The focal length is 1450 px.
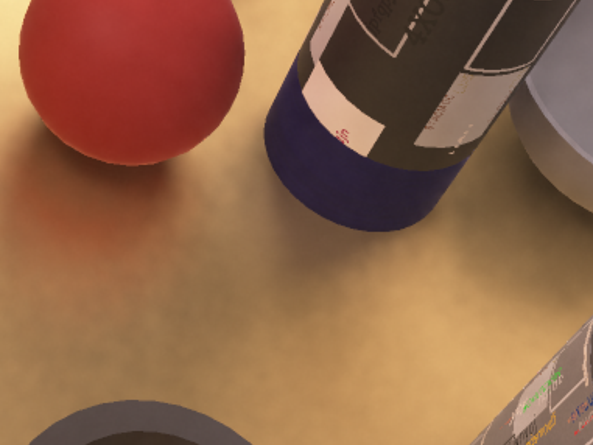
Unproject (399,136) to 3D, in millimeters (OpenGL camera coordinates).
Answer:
(36, 30, -507)

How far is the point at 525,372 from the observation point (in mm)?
538

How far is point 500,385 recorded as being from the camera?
0.531 m

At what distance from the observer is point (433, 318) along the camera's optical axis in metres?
0.539

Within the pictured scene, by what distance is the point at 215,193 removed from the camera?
0.538m

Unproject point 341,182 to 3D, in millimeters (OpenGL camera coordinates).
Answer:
(17, 15, -532)

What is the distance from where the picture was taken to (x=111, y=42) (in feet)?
1.556

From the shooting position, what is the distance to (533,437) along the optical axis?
14.64 inches

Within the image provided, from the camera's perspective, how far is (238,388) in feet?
1.617

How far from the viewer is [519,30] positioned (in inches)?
18.33

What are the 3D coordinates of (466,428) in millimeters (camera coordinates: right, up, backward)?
(60, -73, -515)

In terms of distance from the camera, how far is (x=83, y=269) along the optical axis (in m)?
0.499
